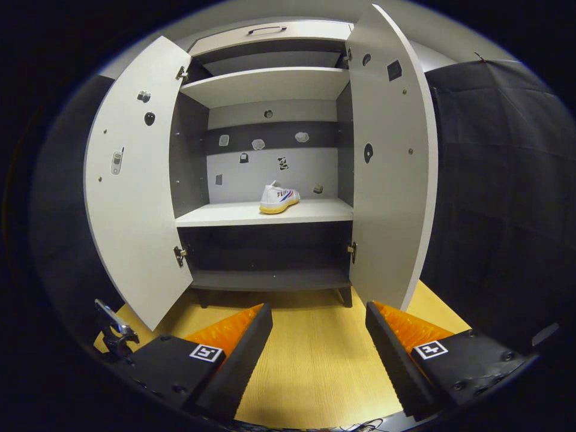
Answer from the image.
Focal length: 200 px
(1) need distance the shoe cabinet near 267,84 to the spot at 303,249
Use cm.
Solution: 65.4 centimetres.
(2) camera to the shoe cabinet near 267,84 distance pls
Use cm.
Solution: 46.0 centimetres.
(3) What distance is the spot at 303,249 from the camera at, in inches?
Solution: 26.9 inches.
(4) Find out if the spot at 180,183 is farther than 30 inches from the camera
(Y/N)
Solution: N.
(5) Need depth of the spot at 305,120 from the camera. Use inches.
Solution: 24.8 inches.
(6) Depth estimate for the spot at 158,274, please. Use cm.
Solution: 35.0 centimetres.
